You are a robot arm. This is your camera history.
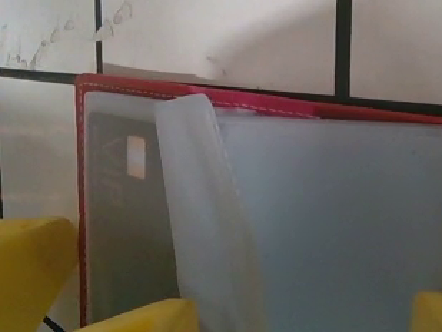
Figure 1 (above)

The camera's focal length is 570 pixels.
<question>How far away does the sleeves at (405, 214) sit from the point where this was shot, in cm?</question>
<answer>9.6</answer>
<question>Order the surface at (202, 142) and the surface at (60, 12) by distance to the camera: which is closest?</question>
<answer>surface at (202, 142)</answer>
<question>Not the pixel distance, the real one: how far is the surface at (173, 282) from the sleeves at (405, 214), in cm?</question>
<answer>7.6</answer>
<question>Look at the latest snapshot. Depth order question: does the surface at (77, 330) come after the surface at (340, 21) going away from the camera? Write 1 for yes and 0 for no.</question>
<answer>0</answer>
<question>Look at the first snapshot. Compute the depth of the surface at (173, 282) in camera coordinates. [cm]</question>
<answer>15.4</answer>
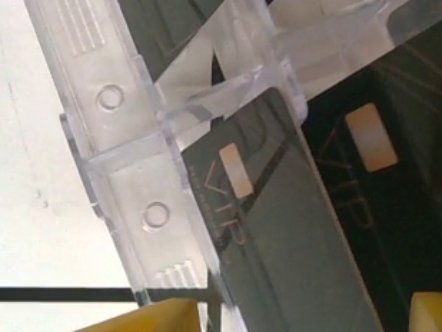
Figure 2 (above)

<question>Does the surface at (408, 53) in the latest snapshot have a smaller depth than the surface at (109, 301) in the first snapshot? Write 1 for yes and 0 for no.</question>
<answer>1</answer>
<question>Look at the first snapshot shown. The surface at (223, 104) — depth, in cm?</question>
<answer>13.3</answer>
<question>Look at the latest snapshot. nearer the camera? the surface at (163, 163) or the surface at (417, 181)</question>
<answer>surface at (417, 181)</answer>
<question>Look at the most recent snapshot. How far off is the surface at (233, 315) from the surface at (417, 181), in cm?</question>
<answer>8.7</answer>
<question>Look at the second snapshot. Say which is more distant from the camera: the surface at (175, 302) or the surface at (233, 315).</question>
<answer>surface at (233, 315)</answer>
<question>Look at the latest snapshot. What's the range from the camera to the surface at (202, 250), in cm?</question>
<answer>16.5</answer>
